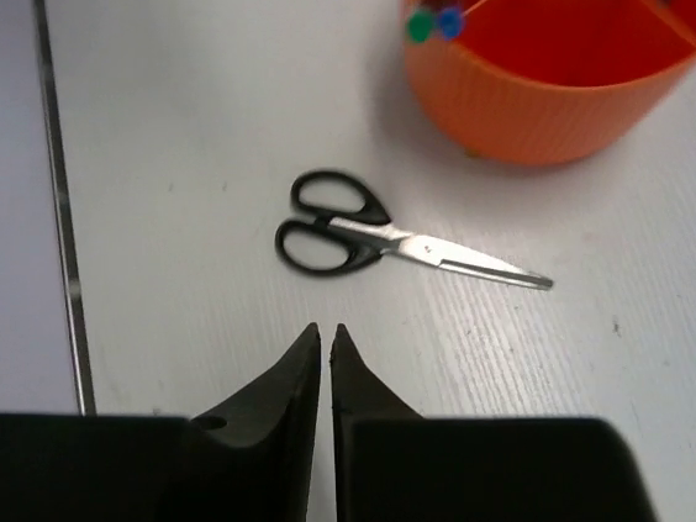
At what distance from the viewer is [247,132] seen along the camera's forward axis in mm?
310

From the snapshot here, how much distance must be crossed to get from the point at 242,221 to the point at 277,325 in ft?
0.22

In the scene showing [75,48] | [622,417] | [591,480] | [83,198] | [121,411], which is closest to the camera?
[591,480]

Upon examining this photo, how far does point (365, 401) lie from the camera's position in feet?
0.28

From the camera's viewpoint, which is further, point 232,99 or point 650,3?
point 232,99

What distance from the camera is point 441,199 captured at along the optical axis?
0.942 ft

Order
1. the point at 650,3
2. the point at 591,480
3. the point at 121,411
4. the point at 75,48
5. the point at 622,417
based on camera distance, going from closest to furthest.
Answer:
the point at 591,480
the point at 650,3
the point at 622,417
the point at 121,411
the point at 75,48

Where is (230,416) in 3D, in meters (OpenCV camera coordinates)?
(-0.020, 0.026, 0.079)

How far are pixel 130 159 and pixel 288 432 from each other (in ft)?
0.95

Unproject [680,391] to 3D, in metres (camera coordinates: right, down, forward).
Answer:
(0.174, 0.068, 0.248)

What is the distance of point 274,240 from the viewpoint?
0.950ft

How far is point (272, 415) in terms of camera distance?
0.262 ft

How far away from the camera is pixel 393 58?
31.4 centimetres

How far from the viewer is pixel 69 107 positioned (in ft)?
1.08

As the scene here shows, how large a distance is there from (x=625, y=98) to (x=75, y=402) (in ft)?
1.05

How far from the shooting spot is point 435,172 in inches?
11.49

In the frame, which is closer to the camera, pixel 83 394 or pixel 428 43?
pixel 428 43

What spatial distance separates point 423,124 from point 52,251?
0.804ft

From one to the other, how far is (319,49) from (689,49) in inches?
8.09

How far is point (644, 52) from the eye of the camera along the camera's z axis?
0.22 meters

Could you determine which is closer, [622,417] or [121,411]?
[622,417]

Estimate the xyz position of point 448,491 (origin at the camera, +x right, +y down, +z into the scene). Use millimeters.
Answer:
(6, 15, 30)

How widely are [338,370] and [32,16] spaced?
38.6 cm
